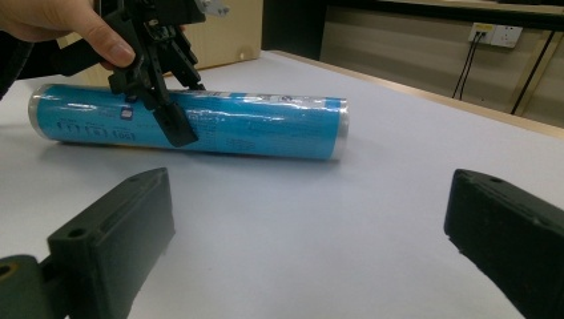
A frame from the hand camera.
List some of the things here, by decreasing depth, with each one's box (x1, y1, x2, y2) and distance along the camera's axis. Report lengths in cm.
white power outlet: [468, 23, 496, 44]; 117.9 cm
white power outlet: [491, 25, 523, 48]; 115.7 cm
cardboard box: [59, 0, 263, 86]; 53.4 cm

